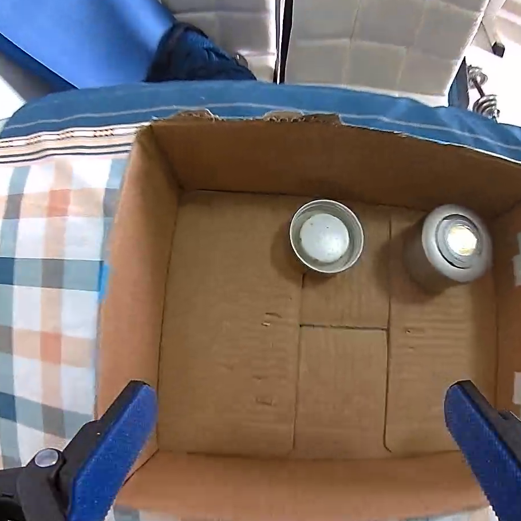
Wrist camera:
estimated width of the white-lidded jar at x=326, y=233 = 60 mm.
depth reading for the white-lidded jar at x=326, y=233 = 284 mm.
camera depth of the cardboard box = 283 mm.
